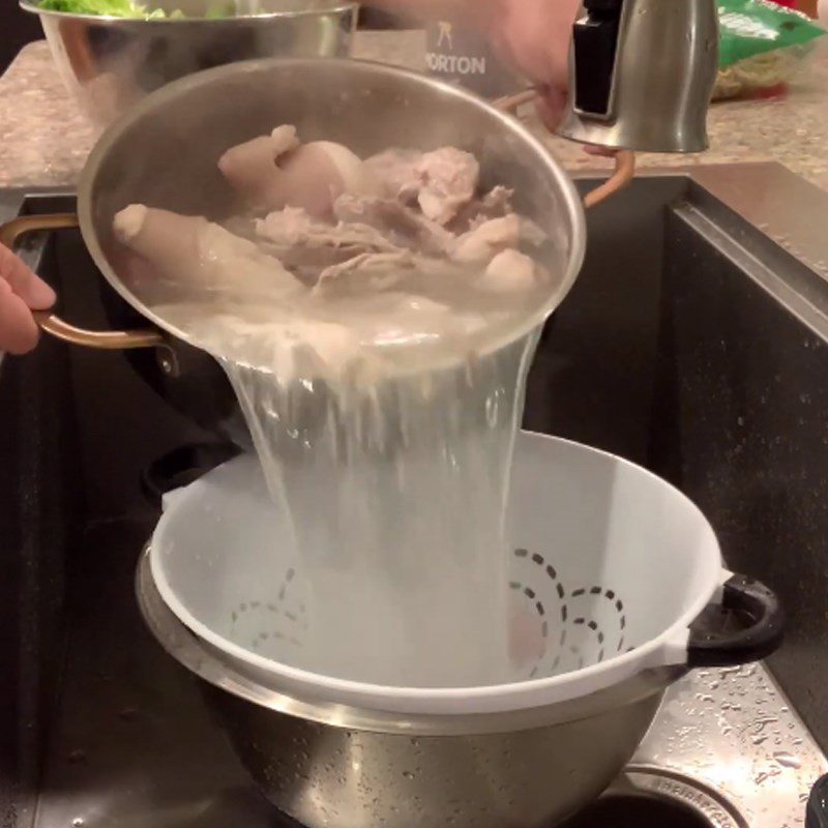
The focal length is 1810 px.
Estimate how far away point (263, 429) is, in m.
0.800
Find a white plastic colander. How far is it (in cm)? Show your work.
Position in the image: (564, 584)
Edge pixels: (155, 579), (771, 594)
Span in the image = √((771 - 155)² + (594 - 579)²) = 616 px
Real span ≈ 29.3 cm
Depth = focal length × real span / span in the image = 1810 × 29.3 / 616 = 86.1 cm
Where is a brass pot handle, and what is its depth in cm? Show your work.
Position in the image: (618, 155)
Edge pixels: (506, 95), (624, 186)
Span in the image = √((624 - 506)² + (186 - 95)²) = 149 px
Real span ≈ 7.2 cm
Depth = focal length × real span / span in the image = 1810 × 7.2 / 149 = 87.5 cm
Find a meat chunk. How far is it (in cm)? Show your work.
Position in the image: (200, 254)
Edge pixels: (115, 220), (301, 289)
Span in the image = √((301 - 115)² + (289 - 220)²) = 198 px
Real span ≈ 8.9 cm
Depth = focal length × real span / span in the image = 1810 × 8.9 / 198 = 81.4 cm
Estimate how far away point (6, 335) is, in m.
0.753
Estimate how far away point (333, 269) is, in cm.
80.6
